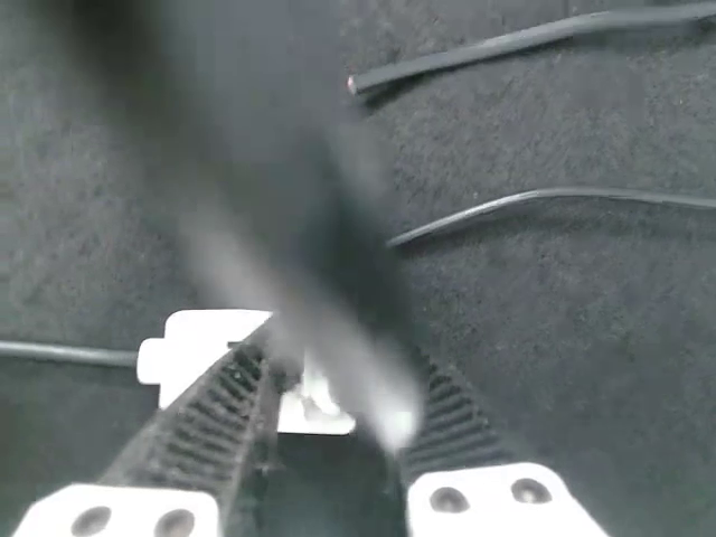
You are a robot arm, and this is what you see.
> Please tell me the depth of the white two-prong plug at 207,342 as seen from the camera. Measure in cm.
Depth: 13.2 cm.
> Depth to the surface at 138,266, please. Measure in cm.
14.5 cm, roughly.
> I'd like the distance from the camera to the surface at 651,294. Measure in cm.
That's 15.1 cm.
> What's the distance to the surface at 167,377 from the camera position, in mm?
Estimated at 135 mm.
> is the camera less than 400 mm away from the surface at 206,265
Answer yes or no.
Yes.
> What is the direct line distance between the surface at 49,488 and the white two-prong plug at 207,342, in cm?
Just about 6.1 cm.
